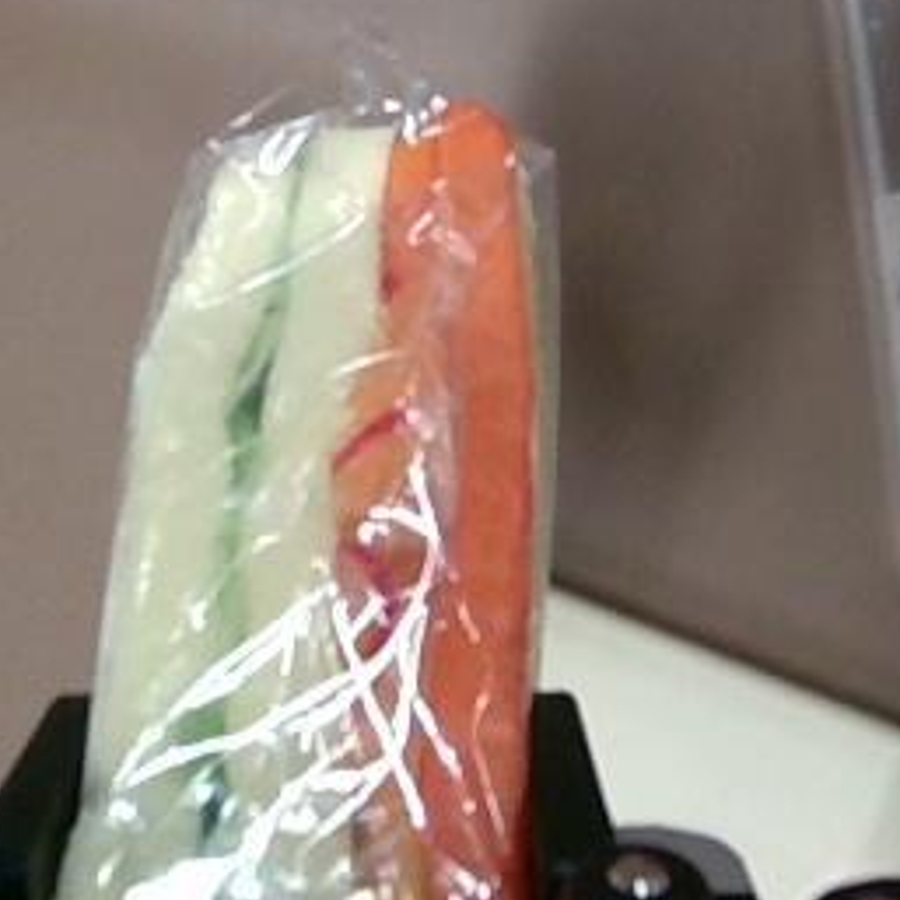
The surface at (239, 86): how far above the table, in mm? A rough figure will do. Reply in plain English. Its height is 0 mm.
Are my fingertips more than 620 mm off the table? No.
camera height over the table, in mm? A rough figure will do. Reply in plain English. It's 426 mm up.
